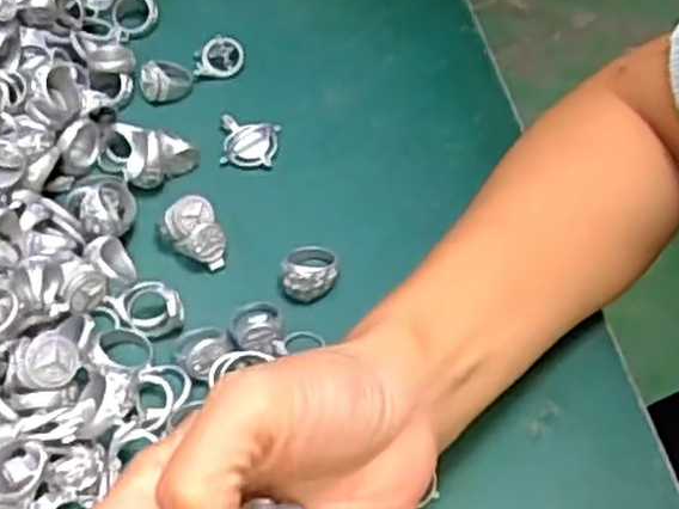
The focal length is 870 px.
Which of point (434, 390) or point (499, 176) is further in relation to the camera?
point (499, 176)

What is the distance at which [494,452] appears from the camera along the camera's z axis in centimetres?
34.0

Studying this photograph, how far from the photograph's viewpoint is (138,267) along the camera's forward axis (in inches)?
15.56

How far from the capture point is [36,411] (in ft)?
1.087

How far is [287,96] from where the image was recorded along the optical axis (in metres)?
0.461

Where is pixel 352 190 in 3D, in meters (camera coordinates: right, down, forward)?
(0.006, -0.031, 0.423)

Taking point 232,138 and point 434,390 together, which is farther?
point 232,138

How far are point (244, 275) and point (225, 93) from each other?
4.76 inches

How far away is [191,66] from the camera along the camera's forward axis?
48.1 cm

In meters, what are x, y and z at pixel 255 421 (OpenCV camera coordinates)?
(-0.021, 0.042, 0.223)

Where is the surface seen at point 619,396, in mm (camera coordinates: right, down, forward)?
(114, 58, 352)

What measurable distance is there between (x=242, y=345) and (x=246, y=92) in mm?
161

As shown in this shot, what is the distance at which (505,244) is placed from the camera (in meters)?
0.317

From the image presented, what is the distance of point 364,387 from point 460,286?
0.068 m

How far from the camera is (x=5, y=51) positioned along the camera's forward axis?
0.439m

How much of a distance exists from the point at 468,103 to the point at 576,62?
1.323 metres

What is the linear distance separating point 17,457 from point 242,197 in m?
0.152

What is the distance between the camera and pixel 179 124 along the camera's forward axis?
447 mm

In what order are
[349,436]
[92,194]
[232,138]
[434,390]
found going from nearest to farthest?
1. [349,436]
2. [434,390]
3. [92,194]
4. [232,138]

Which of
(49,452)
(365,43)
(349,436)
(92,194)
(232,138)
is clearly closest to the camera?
(349,436)

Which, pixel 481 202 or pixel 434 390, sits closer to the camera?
pixel 434 390

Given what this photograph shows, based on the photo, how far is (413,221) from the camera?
40.9cm

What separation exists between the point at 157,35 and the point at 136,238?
0.144m
